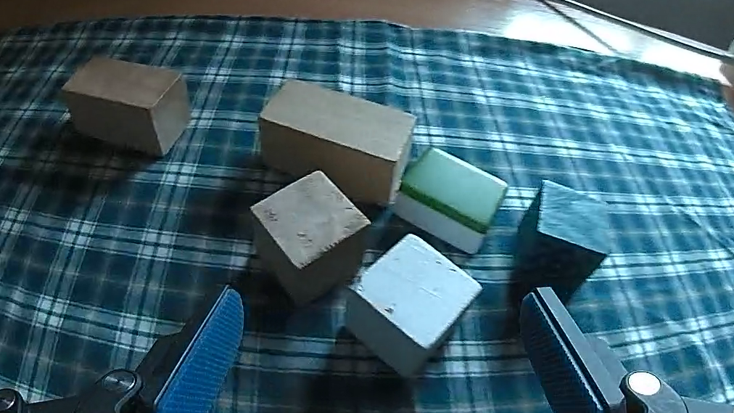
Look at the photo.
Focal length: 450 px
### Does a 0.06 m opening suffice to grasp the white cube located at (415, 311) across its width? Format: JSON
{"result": true}

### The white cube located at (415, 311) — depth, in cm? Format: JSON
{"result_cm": 12.4}

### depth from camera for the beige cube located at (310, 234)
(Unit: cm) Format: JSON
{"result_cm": 14.1}

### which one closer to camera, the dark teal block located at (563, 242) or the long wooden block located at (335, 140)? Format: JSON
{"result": "dark teal block"}

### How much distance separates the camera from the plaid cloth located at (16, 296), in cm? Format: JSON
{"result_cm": 13.0}

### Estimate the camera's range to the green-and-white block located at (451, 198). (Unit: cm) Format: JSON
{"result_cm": 17.0}

